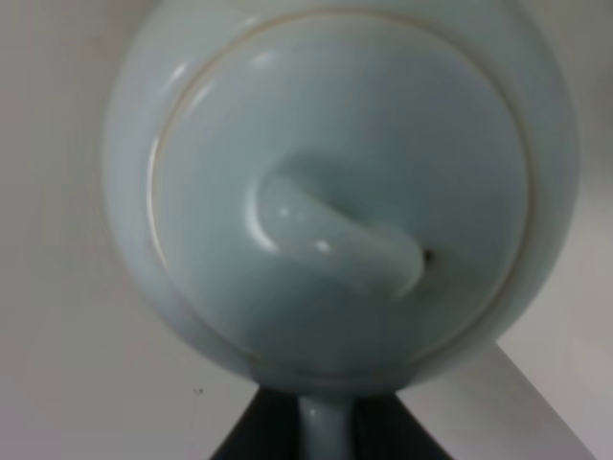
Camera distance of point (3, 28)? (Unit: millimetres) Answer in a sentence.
Point (3, 28) has a depth from the camera of 210 millimetres.
